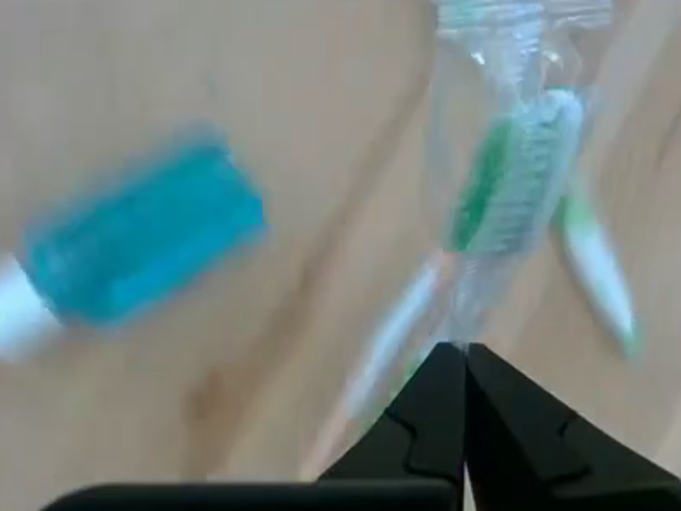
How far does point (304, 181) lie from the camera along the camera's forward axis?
21.9 centimetres

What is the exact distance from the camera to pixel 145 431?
200 mm

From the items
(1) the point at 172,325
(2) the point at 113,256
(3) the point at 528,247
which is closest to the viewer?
(2) the point at 113,256

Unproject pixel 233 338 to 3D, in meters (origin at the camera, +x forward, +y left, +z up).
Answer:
(0.209, 0.038, -0.030)

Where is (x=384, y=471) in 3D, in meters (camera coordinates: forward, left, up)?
(0.060, -0.005, -0.023)

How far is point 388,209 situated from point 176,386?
102 mm

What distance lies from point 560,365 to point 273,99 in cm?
16.4

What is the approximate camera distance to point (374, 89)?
0.229m

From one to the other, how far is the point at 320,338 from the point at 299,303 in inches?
0.61

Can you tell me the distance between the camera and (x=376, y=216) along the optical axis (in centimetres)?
22.5

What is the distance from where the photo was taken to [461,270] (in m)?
0.232

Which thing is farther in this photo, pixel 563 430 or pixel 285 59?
pixel 285 59

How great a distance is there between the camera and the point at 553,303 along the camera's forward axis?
9.48 inches

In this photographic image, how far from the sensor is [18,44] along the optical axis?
20.0 cm

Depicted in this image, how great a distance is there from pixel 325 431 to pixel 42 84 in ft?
0.511

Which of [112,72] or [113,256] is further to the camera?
[112,72]

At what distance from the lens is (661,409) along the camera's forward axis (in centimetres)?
25.1

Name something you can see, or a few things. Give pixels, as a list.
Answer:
- wrapped green toothbrush (502, 207)
